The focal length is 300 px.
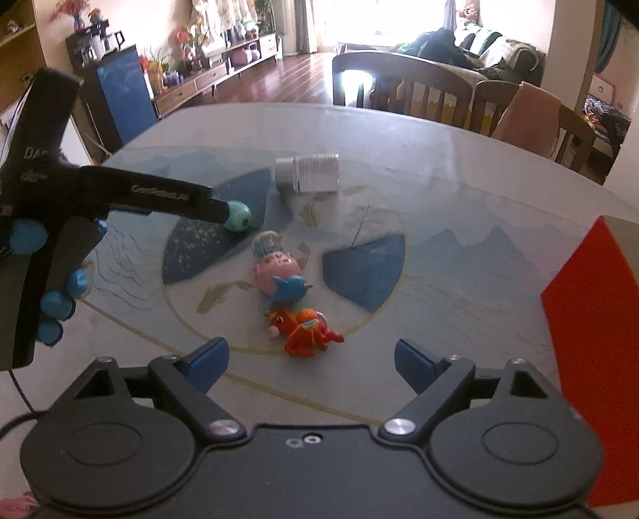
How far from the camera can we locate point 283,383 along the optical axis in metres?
0.20

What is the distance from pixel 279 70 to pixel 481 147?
3767 mm

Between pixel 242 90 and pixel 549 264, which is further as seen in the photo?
pixel 242 90

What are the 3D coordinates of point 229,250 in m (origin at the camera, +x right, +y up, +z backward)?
(-0.083, 0.022, -0.280)

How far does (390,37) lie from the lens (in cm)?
264.2

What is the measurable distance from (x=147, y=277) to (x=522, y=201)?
45.1 centimetres

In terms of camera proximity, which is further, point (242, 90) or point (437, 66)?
point (242, 90)

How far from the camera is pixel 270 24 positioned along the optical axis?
3112 millimetres

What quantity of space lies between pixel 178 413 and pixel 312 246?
22.4 cm

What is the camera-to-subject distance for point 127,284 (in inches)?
10.29

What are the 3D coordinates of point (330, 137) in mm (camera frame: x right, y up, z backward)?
(23, 200, -407)

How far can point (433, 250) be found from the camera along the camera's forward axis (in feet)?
0.88

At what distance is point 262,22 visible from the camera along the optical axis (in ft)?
9.81

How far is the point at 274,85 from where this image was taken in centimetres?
282.7

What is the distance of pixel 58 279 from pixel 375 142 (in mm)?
404

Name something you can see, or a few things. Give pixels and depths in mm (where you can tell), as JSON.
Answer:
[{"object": "red box", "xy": [591, 311]}, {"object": "white ribbed cylinder", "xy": [308, 173], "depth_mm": 297}, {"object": "red toy horse", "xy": [306, 329], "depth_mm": 208}]

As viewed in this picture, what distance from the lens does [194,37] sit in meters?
2.17

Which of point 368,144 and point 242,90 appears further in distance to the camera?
point 242,90
